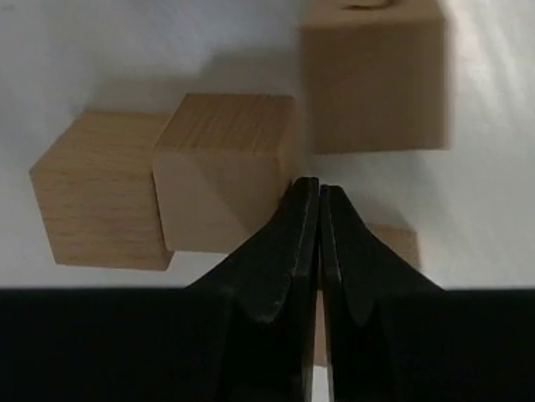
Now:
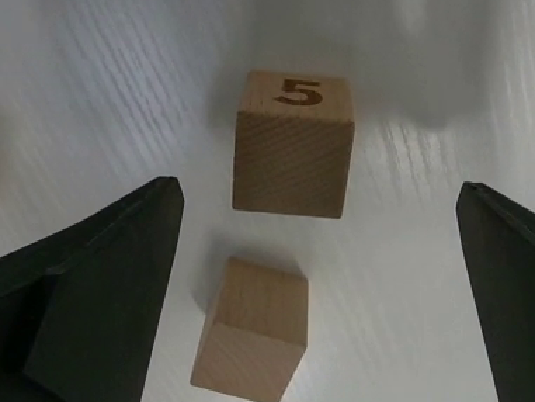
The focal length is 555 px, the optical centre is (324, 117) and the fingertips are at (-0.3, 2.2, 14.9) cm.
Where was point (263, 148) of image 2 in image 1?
[336, 68]
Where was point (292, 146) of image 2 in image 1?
[373, 61]
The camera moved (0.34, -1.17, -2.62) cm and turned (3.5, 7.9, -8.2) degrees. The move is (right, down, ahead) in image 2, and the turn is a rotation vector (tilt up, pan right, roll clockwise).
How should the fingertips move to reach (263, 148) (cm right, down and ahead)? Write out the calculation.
Same point in image 1: (336, 68)
Lens distortion: small
Without the rotation = (336, 68) rotated by (-3.5, -7.9, 8.2) degrees = (264, 99)
Parallax in y = 99 - 148 = -49 px
Pixels from centre = 99 - 117 = -18 px
Depth = (focal length * move down - pixels from centre * move ahead) / parallax = (555 * (-1.17) - (-18) * (-2.62)) / (-49) = (-649.35 - 47.16) / (-49) = -696.51 / (-49) = 14.2 cm
Right of the camera = (x - centre x) * depth / focal length = (263 - 324) * 14.2 / 555 = -1.6 cm
Down from the camera = (y - centre y) * depth / focal length = (148 - 117) * 14.2 / 555 = 0.8 cm
From the fingertips = (right, down, depth) - fingertips = (-1.6, 0.8, 14.2) - (-0.3, 2.2, 14.9) = (-1.3, -1.4, -0.7) cm
Between the fingers? maybe
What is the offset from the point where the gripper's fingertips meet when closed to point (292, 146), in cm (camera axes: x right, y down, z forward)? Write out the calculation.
Same point in image 1: (373, 61)
Lens distortion: small
Without the rotation = (373, 61) rotated by (-3.5, -7.9, 8.2) degrees = (302, 97)
Parallax in y = 97 - 146 = -49 px
Pixels from centre = 97 - 117 = -20 px
Depth = (focal length * move down - pixels from centre * move ahead) / parallax = (555 * (-1.17) - (-20) * (-2.62)) / (-49) = (-649.35 - 52.4) / (-49) = -701.75 / (-49) = 14.3 cm
Right of the camera = (x - centre x) * depth / focal length = (292 - 324) * 14.3 / 555 = -0.8 cm
Down from the camera = (y - centre y) * depth / focal length = (146 - 117) * 14.3 / 555 = 0.7 cm
From the fingertips = (right, down, depth) - fingertips = (-0.8, 0.7, 14.3) - (-0.3, 2.2, 14.9) = (-0.5, -1.5, -0.6) cm
Between the fingers? maybe
